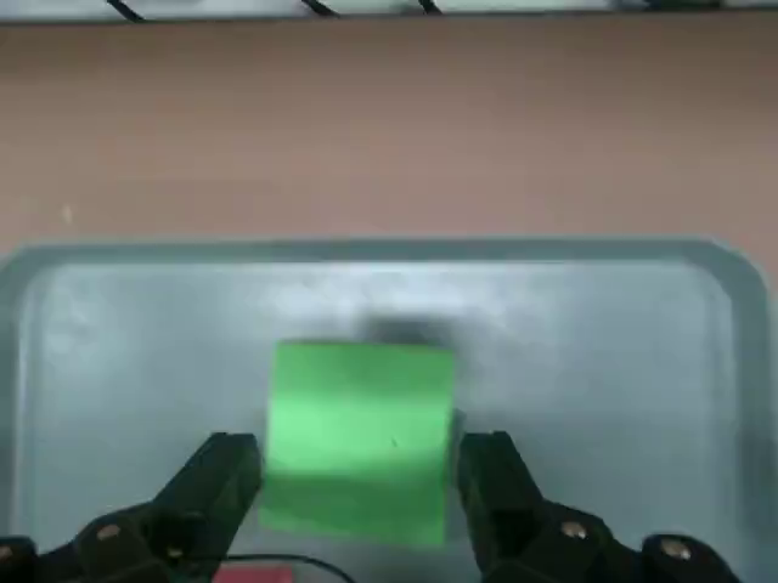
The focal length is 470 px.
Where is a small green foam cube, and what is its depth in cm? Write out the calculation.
Pixel: (360, 436)
Edge pixels: (350, 533), (367, 343)
Size in pixels = sqrt((367 - 350)^2 + (533 - 343)^2) = 191 px
Physical size ≈ 5.9 cm
Depth = focal length * physical size / size in pixels = 470 * 5.9 / 191 = 14.5 cm
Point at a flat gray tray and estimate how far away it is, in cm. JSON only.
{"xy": [633, 364], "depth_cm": 21.0}
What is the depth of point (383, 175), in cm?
22.1
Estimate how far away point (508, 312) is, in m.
0.214
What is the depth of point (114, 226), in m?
0.225
